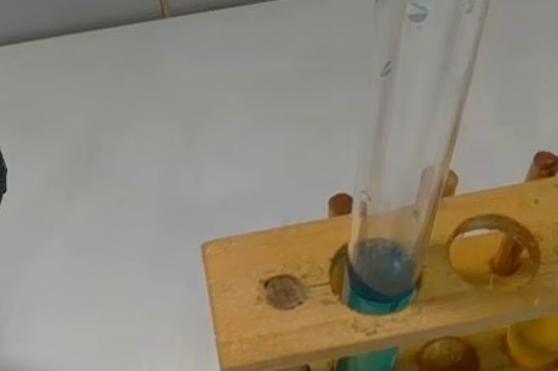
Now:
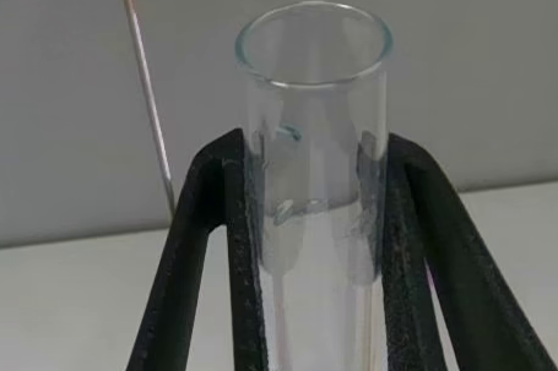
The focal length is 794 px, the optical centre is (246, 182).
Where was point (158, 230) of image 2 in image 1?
[142, 22]
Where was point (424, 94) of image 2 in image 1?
out of view
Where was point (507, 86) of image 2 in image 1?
out of view
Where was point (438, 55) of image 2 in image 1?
out of view
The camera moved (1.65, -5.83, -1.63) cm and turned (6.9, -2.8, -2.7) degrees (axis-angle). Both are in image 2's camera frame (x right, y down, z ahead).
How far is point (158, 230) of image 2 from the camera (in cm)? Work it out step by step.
In image 1: (142, 22)
Lens distortion: small
Without the rotation = (142, 22) rotated by (-6.9, 2.8, 2.7) degrees = (188, 116)
Disparity in y = 116 - 230 = -114 px
Pixels from centre = 116 - 182 = -66 px
Depth = (focal length · move down - pixels from centre · move ahead) / disparity = (794 · (-5.83) - (-66) · (-1.63)) / (-114) = (-4629.02 - 107.58) / (-114) = -4736.6 / (-114) = 41.5 cm
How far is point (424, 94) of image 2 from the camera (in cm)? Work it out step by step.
In image 1: out of view, so can't triangulate
Estimated depth ≈ 36.2 cm
